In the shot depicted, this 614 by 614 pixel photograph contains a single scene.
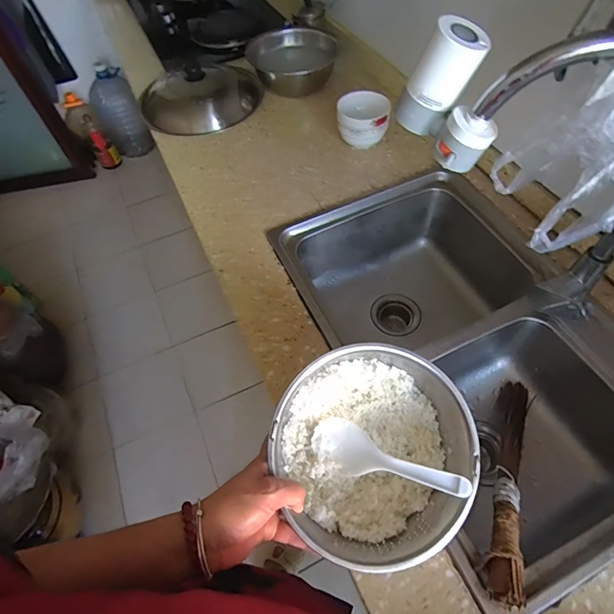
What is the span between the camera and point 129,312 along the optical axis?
1793 mm

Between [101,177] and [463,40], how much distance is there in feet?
8.045

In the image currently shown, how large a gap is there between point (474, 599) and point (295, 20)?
4.643 ft

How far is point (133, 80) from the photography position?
1.244m

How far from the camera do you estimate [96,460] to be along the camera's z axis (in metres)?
1.306

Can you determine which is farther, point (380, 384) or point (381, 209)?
point (381, 209)

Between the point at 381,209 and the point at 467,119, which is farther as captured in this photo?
the point at 381,209

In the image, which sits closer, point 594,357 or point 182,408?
point 594,357

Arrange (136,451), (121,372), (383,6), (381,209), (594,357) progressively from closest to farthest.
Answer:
(594,357) < (381,209) < (136,451) < (121,372) < (383,6)

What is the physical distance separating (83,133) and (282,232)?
2.219 m

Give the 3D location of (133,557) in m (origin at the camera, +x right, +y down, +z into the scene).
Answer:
(-0.135, 0.196, 0.307)

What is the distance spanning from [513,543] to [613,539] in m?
0.123

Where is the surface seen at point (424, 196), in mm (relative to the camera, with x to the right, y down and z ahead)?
(256, -240, 856)

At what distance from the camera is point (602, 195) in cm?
39.0

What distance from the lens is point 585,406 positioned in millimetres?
660

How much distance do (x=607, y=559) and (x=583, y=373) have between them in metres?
0.299

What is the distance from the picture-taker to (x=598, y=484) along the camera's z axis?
62.1 cm

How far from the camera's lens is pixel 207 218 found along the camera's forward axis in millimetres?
824

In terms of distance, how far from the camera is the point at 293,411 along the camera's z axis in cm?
49.0

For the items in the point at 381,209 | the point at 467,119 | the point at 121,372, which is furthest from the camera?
the point at 121,372

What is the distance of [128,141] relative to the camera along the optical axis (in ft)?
7.686

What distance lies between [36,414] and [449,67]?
1.313 m

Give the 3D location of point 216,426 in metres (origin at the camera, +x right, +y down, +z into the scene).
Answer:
(-0.353, 0.470, 1.540)
